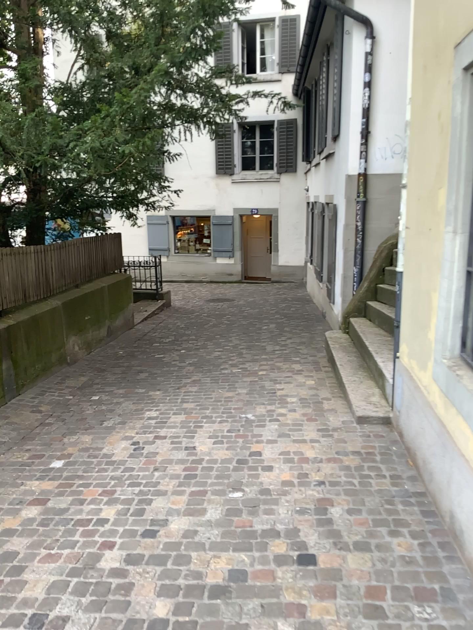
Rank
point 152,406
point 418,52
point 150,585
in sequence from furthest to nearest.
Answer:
point 152,406, point 418,52, point 150,585

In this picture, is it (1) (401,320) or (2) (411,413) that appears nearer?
(2) (411,413)

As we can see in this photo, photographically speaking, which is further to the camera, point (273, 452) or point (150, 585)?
point (273, 452)

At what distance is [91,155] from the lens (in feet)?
14.5

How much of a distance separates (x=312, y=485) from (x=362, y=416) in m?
1.13

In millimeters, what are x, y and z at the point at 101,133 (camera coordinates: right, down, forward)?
(-1093, -1425, 4270)

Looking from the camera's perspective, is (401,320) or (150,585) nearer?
(150,585)

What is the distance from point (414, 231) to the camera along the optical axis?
3254 millimetres

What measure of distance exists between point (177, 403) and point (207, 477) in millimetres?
1460

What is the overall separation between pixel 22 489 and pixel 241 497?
4.45 ft

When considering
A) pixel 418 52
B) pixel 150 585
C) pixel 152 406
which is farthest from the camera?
pixel 152 406

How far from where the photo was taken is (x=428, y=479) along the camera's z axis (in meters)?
2.82

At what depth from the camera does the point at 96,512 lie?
2912 mm

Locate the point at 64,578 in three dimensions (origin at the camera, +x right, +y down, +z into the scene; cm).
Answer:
(-77, 121, 235)

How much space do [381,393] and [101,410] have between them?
2414mm

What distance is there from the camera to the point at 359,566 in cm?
232

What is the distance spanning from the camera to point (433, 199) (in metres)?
2.90

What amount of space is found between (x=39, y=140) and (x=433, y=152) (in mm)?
2885

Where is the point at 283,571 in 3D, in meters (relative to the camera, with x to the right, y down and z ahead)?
(0.21, 1.16, 2.32)

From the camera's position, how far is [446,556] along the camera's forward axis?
236 centimetres

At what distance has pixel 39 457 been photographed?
367 cm

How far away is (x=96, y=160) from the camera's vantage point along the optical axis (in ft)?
14.9

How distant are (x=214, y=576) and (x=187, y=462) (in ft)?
3.89
